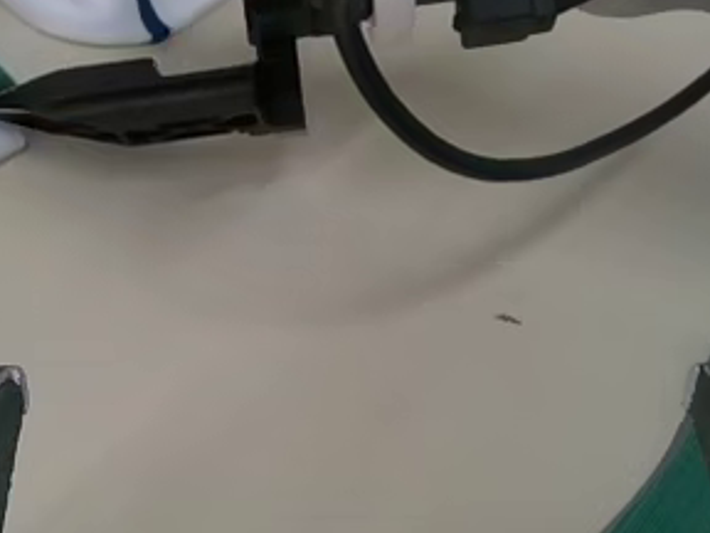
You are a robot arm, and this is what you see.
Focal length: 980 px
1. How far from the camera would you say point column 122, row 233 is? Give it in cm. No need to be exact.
25 cm
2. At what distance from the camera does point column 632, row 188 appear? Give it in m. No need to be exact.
0.31 m
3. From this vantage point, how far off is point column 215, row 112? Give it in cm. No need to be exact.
25 cm
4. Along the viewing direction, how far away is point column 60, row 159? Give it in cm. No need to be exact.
27 cm
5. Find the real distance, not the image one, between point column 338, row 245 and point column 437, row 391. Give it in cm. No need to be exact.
5 cm
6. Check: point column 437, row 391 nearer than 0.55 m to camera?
yes
